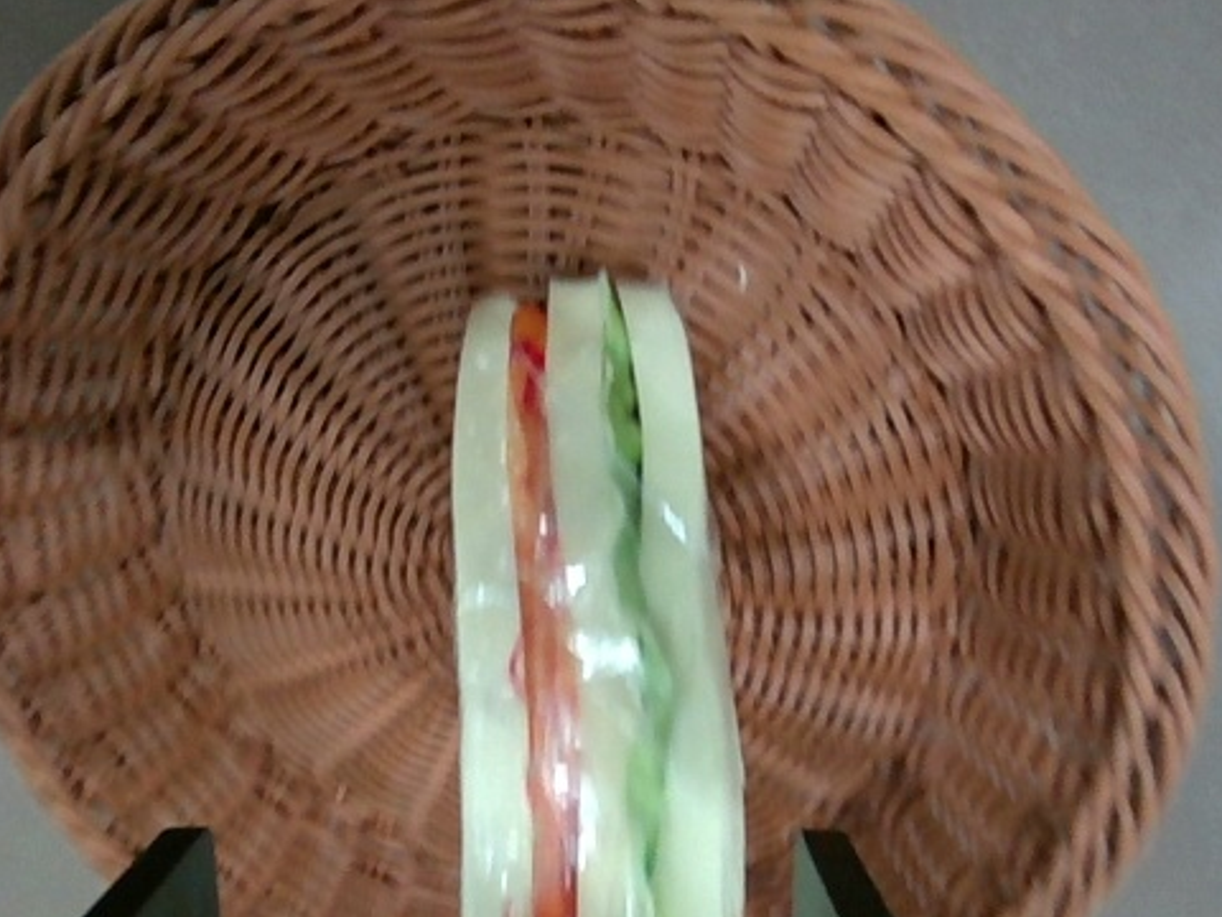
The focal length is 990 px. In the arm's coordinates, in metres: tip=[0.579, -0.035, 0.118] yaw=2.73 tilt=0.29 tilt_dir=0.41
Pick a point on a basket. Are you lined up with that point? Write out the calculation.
Basket: pixel (227, 235)
Spot straight below the gripper: (532, 796)
Offset right in the picture ≈ -0.094 m
Offset up in the picture ≈ 0.088 m
Picture right, in the arm's axes = (cos(yaw), sin(yaw)) = (cos(2.73), sin(2.73)) = (-0.916, 0.400)
Picture up, in the arm's axes = (-sin(yaw), cos(yaw)) = (-0.400, -0.916)
Move = offset right × picture right + offset up × picture up = -0.094 × (-0.916, 0.400) + 0.088 × (-0.400, -0.916) = (0.051, -0.118) m
Goal = tip + move = (0.579, -0.035) + (0.051, -0.118) = (0.630, -0.153) m
Distance to move = √(0.051² + (-0.118)²) = 0.129 m
Lined up (within 0.02 m)? 0.129 ≥ 0.02, so no
